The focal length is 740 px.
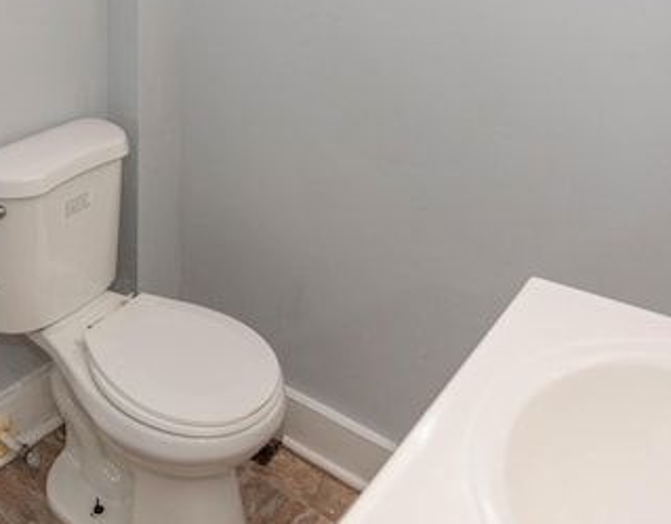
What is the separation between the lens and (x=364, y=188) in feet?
5.13

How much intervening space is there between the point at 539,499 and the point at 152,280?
4.32 ft

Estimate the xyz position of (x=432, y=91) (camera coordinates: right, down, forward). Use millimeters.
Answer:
(182, -323, 1416)

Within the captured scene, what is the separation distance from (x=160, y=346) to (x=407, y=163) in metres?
0.62

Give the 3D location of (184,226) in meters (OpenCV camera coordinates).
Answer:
(-0.39, -0.09, 1.91)

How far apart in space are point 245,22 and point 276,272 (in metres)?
0.57

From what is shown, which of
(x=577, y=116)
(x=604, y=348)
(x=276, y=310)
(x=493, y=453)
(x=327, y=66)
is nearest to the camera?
(x=493, y=453)

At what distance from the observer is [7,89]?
152cm

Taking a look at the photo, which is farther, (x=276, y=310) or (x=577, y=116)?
(x=276, y=310)

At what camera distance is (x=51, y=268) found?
150cm

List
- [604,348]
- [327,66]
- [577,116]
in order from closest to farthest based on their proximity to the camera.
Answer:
[604,348], [577,116], [327,66]

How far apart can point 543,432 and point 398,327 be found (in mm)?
840

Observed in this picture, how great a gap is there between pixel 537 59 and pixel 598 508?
2.56 ft

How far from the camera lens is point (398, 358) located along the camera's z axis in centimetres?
164

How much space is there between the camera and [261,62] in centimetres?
163

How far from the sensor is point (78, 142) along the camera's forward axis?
1.55m

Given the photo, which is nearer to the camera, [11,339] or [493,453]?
[493,453]

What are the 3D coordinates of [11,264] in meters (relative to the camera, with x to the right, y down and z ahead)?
(-0.65, 0.00, 1.46)

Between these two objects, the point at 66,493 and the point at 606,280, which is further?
the point at 66,493

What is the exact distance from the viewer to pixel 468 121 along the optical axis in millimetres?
1393

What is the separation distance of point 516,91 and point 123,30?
2.94 feet

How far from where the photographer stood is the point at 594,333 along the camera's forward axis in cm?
89

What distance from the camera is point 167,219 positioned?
1865mm
